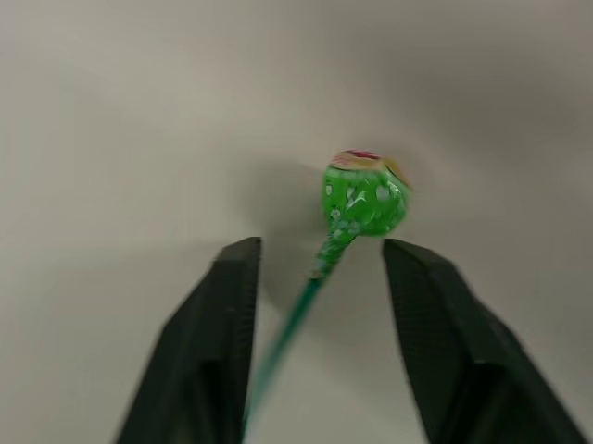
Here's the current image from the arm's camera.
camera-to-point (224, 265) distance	7.9 cm
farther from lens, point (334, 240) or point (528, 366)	point (334, 240)
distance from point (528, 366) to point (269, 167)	7.9 cm
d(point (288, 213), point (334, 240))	1.7 cm
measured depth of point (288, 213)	10.9 cm
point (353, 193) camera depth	9.5 cm
